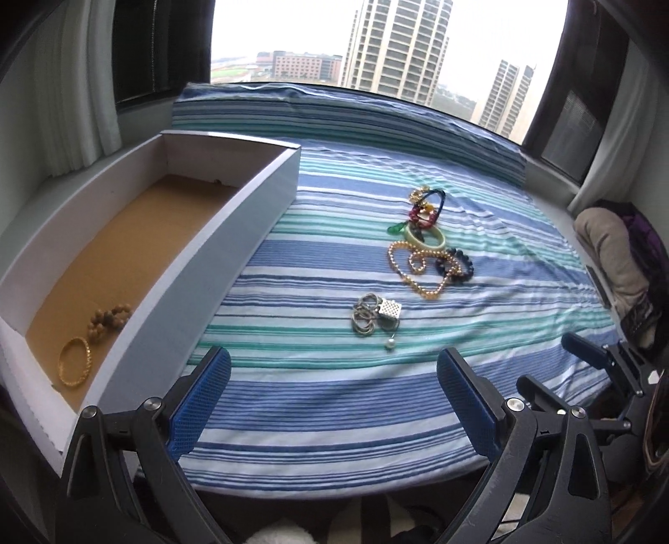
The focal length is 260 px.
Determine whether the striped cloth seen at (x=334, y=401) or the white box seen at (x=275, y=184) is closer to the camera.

striped cloth

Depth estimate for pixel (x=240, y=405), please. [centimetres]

21.9

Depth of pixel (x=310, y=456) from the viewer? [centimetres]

19.8

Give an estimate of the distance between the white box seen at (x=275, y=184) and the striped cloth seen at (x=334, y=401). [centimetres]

27.9

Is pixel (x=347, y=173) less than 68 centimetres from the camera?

yes

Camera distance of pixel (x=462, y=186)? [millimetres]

610

